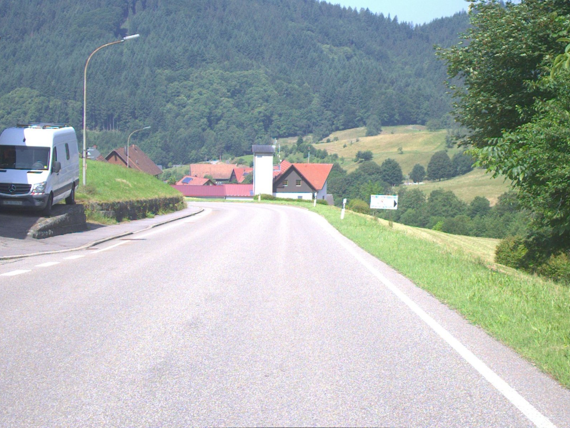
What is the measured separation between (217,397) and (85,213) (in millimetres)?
31085

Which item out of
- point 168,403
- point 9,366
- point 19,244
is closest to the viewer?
point 168,403

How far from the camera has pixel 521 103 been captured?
77.7 ft

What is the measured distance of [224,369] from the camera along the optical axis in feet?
33.2

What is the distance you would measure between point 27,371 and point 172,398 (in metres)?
1.78

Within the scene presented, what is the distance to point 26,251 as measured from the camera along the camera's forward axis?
2729 cm

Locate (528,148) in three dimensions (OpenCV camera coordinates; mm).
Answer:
(5083, -1353, 25473)

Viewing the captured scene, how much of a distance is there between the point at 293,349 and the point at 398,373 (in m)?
1.60

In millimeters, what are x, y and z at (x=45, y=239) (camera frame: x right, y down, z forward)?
(-6202, 653, 31671)

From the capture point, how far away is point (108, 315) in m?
14.2

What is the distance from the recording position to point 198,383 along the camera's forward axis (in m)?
9.47

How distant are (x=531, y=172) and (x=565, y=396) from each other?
45.3ft

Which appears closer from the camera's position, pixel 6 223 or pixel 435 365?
pixel 435 365

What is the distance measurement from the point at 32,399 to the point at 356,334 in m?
4.71

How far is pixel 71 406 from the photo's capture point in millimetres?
8394

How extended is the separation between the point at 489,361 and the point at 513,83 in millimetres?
13882

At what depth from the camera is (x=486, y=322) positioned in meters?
13.8

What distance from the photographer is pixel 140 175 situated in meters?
65.2

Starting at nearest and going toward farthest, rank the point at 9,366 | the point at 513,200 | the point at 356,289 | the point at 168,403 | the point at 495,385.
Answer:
the point at 168,403 < the point at 495,385 < the point at 9,366 < the point at 356,289 < the point at 513,200

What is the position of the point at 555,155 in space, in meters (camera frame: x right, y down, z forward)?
(4.81, -1.03, 21.61)

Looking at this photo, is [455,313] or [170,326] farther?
[455,313]

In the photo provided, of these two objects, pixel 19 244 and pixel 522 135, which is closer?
pixel 522 135

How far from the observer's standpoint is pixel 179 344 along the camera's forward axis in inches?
463
